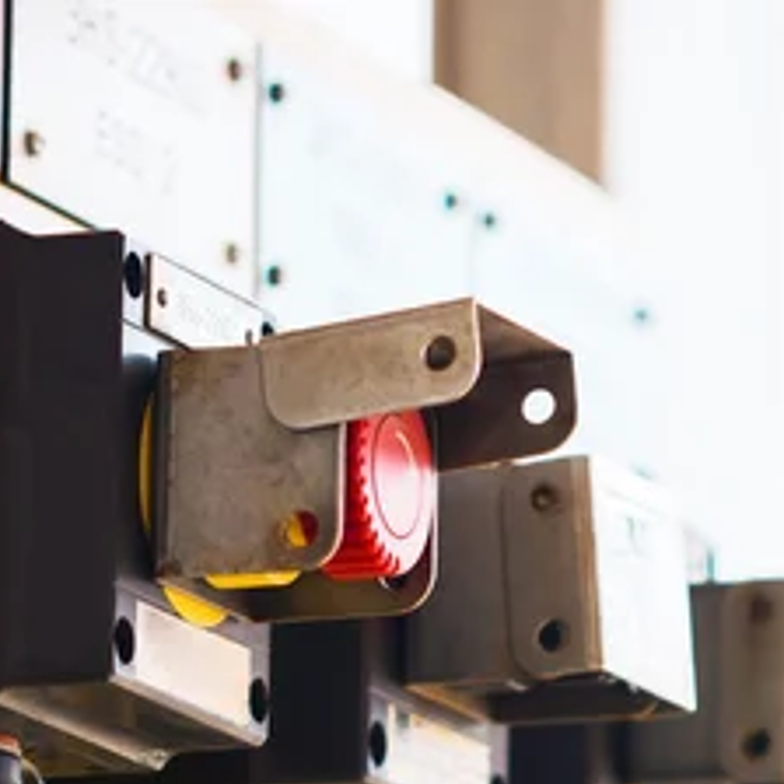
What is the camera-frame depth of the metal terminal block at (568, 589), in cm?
147.4
